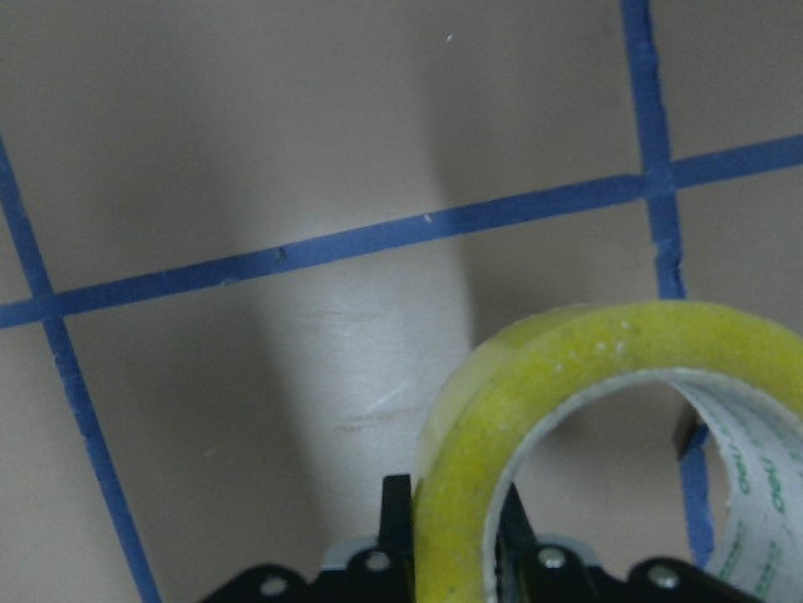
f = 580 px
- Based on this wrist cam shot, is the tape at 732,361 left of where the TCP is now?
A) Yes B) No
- B)
